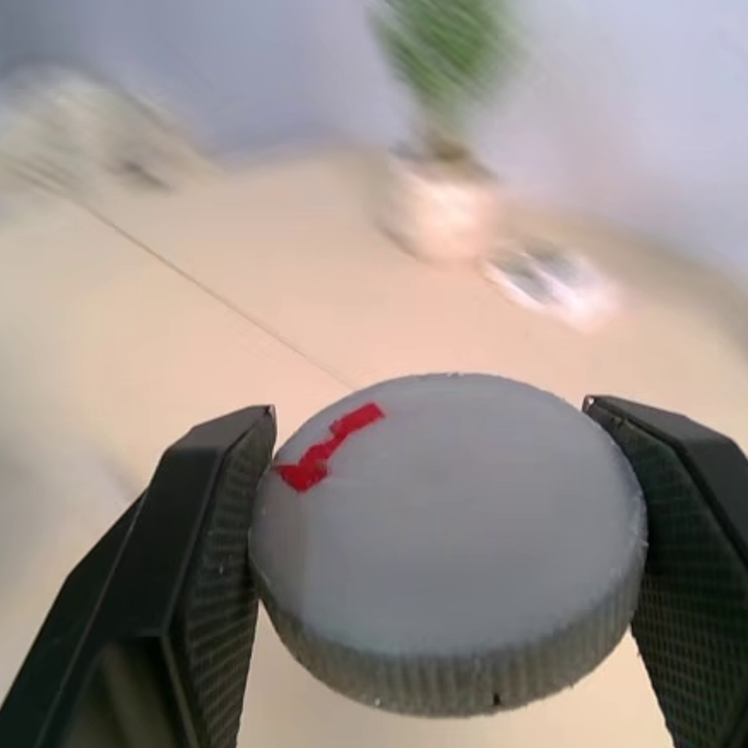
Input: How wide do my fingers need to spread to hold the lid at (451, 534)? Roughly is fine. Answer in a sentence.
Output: Measured across, the lid at (451, 534) comes to 45 millimeters.
